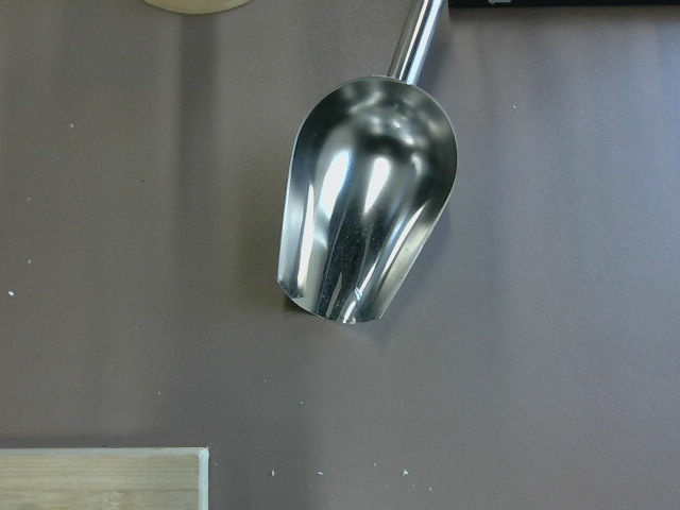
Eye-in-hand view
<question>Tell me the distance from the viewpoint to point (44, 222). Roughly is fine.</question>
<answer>Roughly 33 centimetres.</answer>
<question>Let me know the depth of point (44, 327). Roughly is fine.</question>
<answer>Roughly 32 centimetres.</answer>
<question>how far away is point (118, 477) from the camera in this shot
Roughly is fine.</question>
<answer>Roughly 30 centimetres.</answer>
